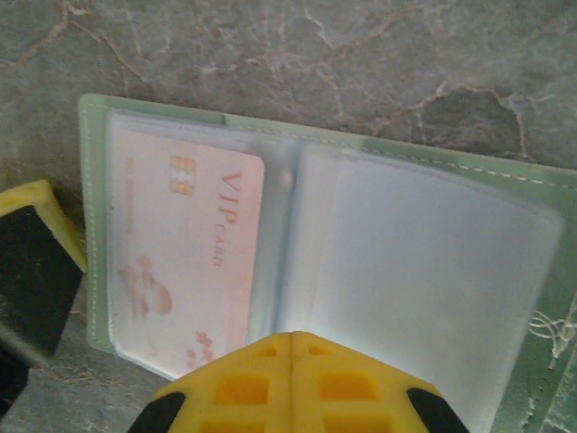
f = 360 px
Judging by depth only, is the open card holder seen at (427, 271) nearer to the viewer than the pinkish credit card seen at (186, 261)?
Yes
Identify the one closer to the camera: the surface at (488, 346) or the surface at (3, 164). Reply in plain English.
From the camera's viewpoint, the closer of the surface at (488, 346) and the surface at (3, 164) is the surface at (488, 346).
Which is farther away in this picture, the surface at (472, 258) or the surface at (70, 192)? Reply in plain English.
Measured from the camera, the farther of the surface at (472, 258) and the surface at (70, 192) is the surface at (70, 192).
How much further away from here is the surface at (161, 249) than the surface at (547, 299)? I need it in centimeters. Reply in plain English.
From the viewpoint, the surface at (161, 249) is farther than the surface at (547, 299) by approximately 3.6 centimetres.
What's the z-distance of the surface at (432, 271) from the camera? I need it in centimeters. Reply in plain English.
Looking through the camera, the surface at (432, 271) is about 9.6 centimetres away.
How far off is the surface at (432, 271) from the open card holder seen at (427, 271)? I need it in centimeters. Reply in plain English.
Between the open card holder seen at (427, 271) and the surface at (432, 271), the distance is 0.1 centimetres.
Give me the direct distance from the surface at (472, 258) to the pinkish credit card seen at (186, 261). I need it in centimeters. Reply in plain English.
The actual distance between the surface at (472, 258) and the pinkish credit card seen at (186, 261) is close to 8.6 centimetres.
